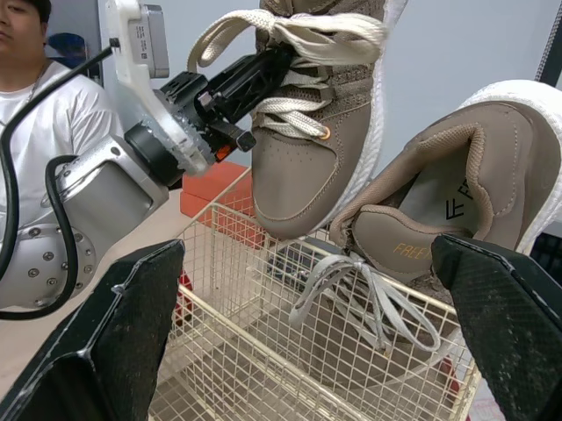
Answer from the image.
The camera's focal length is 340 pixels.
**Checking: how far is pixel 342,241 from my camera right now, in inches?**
8.1 inches

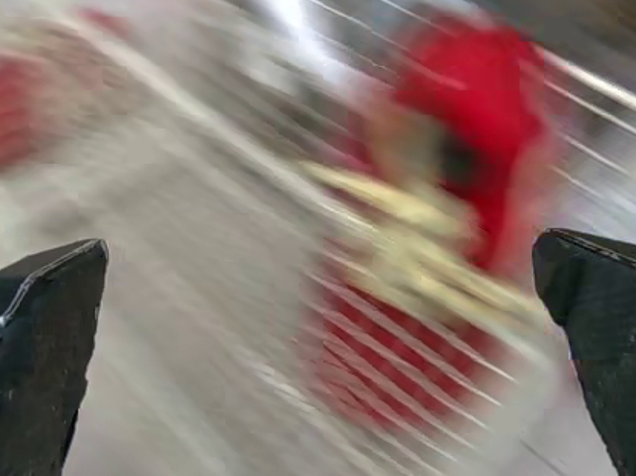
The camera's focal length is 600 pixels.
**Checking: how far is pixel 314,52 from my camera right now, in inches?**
7.5 inches

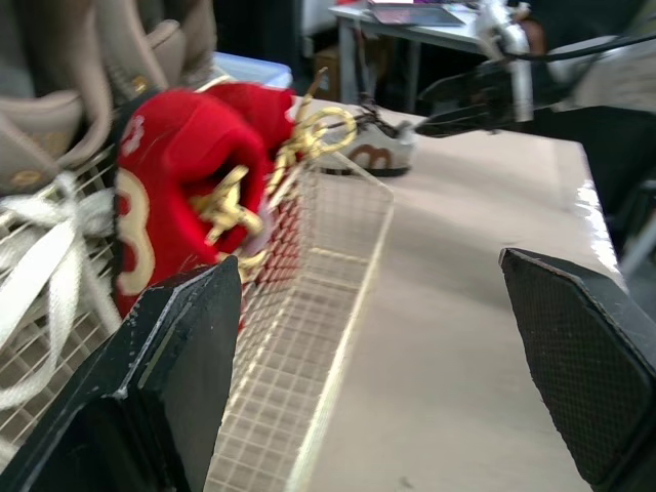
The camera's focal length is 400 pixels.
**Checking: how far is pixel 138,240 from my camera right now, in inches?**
7.4 inches

